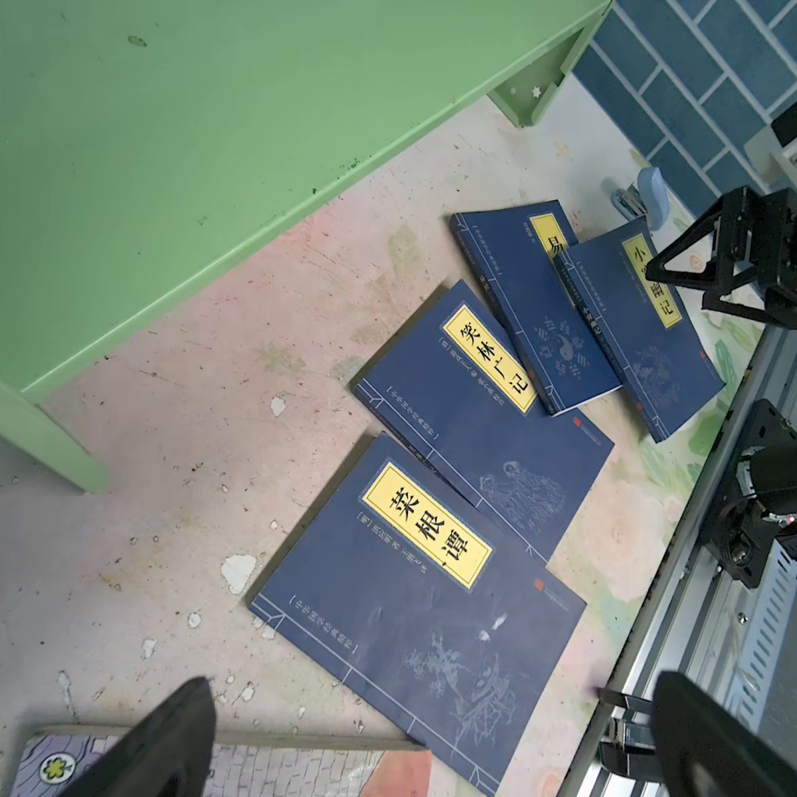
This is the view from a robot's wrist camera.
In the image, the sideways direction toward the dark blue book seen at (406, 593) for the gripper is left.
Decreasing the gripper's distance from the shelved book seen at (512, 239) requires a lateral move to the right.
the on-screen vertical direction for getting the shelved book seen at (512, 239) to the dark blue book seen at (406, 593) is down
